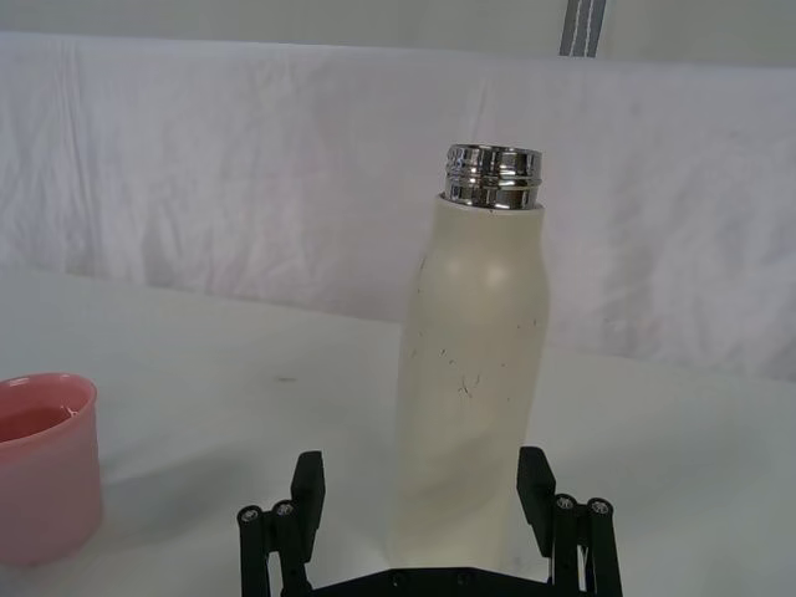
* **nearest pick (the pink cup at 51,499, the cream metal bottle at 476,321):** The cream metal bottle
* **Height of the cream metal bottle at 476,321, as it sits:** 0.223 meters
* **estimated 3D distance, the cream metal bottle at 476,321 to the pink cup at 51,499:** 0.237 meters
